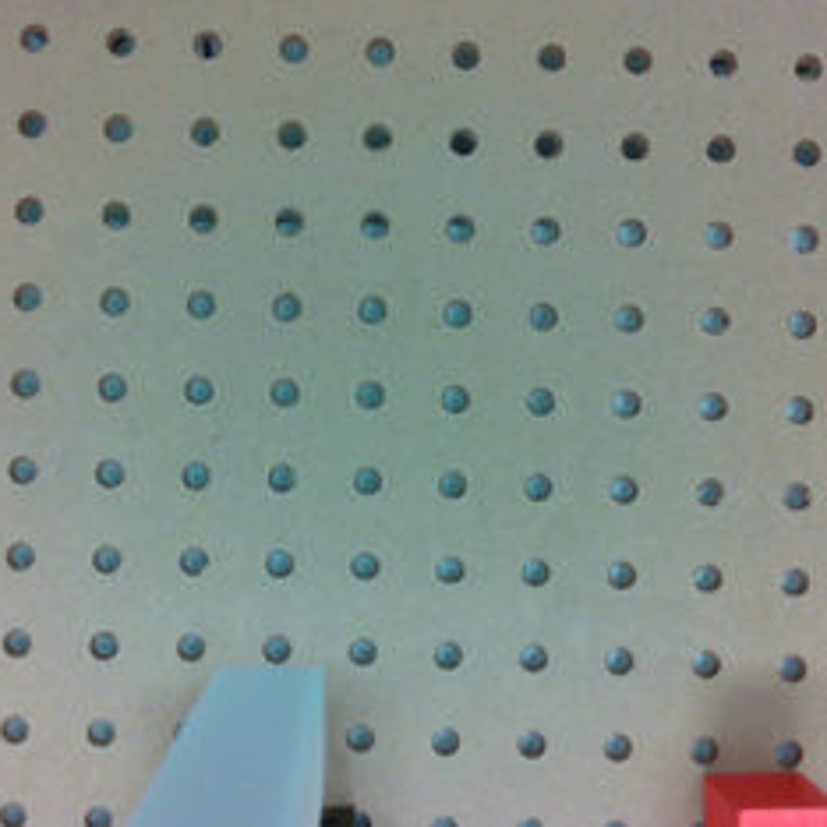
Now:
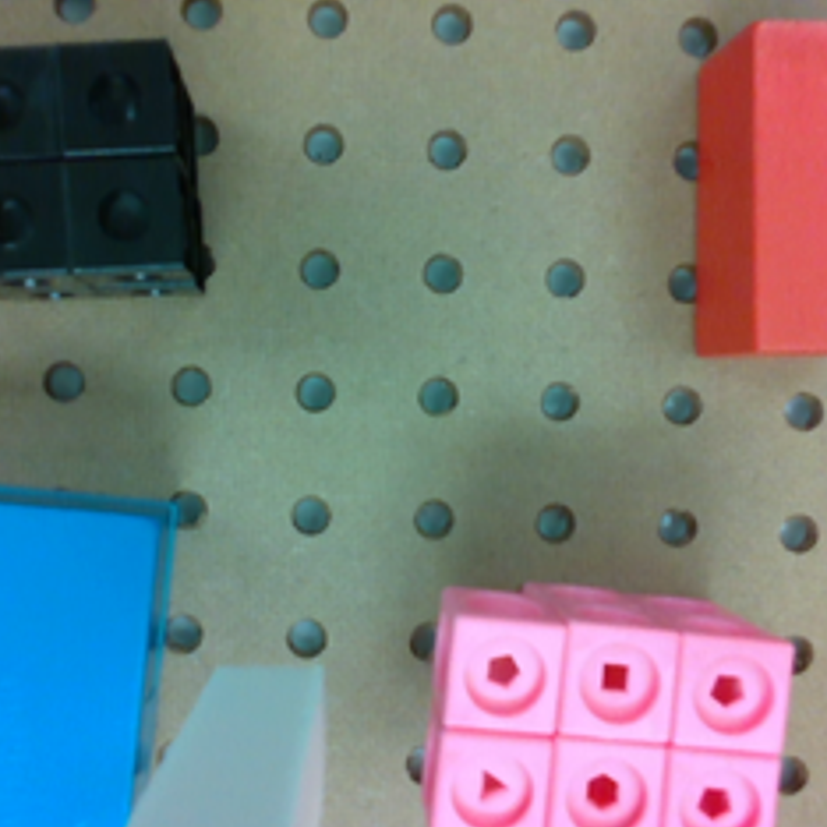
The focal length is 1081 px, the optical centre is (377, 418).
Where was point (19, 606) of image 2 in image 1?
out of view
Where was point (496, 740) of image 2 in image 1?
out of view
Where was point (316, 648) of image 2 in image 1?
out of view
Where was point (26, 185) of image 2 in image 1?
out of view
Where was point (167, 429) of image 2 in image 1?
out of view
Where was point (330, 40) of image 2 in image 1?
[447, 756]
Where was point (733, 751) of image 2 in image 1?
out of view
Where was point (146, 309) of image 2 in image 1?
out of view
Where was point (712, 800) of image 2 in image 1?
out of view
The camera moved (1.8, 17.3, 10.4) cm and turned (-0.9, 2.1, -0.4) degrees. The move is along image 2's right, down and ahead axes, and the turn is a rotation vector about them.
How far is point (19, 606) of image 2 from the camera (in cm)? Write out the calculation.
In image 1: out of view, so can't triangulate
Depth ~ 19.0 cm
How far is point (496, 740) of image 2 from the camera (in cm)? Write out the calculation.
In image 1: out of view, so can't triangulate
Depth ~ 18.5 cm
